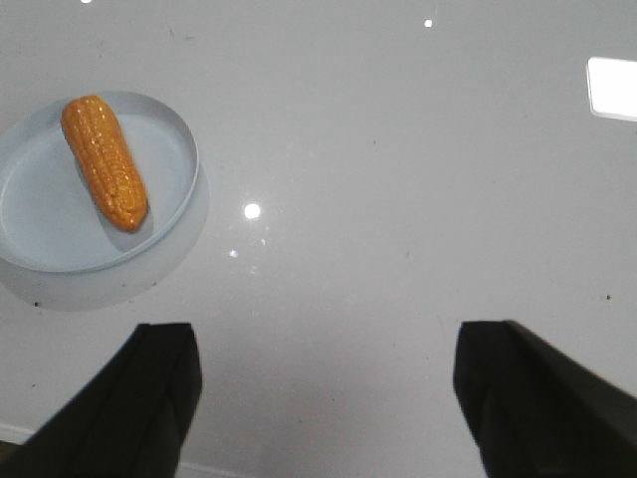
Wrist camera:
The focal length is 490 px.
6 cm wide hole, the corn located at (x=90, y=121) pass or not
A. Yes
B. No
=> A
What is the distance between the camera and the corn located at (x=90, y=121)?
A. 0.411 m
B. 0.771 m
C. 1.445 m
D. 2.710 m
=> A
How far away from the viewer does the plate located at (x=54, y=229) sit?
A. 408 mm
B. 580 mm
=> A
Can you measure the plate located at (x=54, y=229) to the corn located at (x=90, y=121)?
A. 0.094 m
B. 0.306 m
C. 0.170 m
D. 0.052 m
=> A
